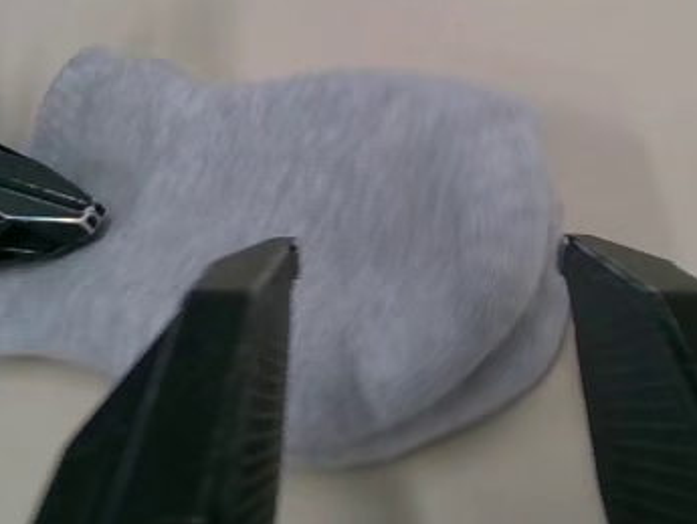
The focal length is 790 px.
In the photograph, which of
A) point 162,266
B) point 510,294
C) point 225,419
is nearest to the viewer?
point 225,419

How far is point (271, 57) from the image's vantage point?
0.219m

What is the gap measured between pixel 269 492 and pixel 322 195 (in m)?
0.083

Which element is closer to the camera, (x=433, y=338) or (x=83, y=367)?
(x=433, y=338)

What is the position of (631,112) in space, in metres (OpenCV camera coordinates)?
(0.051, -0.027, 0.137)

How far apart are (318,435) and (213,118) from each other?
8.5 centimetres

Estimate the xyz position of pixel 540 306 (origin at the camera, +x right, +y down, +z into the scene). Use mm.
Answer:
(30, 7, 124)

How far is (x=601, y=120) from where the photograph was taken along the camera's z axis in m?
0.140

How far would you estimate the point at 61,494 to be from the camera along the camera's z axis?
6.5cm

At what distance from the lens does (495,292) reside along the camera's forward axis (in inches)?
4.77

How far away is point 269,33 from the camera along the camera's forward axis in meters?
0.225

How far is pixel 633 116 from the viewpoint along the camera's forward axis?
0.448 feet

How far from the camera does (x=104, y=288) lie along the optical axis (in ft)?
0.599

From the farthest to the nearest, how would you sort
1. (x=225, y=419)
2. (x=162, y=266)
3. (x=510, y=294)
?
(x=162, y=266) → (x=510, y=294) → (x=225, y=419)

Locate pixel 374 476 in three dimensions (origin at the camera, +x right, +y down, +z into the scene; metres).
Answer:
(0.005, 0.036, 0.136)

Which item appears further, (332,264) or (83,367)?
(83,367)

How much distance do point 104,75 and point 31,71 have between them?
0.119 metres

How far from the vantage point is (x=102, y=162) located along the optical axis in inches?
8.03

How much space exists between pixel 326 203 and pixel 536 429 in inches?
2.28

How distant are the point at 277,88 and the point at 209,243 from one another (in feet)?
0.123

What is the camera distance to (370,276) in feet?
0.451

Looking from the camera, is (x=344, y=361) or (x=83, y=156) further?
(x=83, y=156)

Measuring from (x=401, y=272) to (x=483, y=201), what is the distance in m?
0.019
